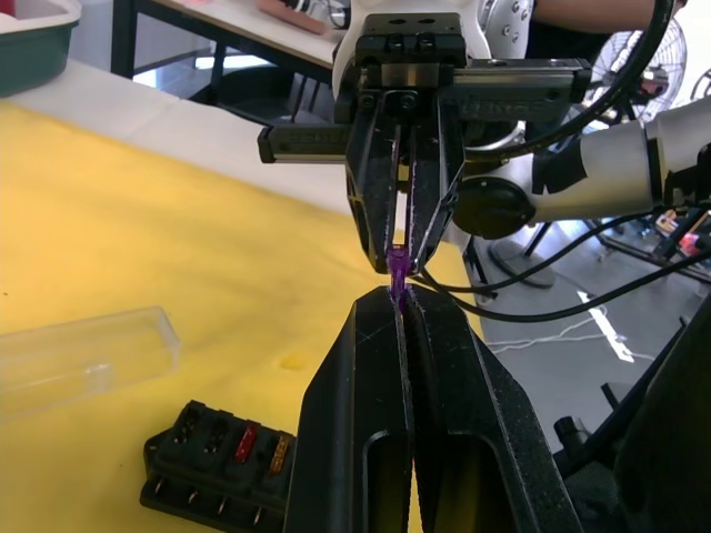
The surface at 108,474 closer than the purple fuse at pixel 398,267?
No
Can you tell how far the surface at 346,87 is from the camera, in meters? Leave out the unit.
0.167
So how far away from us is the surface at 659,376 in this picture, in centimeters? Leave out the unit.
29.0
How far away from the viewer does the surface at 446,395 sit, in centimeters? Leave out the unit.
6.3
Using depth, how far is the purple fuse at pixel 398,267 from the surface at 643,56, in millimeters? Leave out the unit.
128
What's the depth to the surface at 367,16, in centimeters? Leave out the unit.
16.4
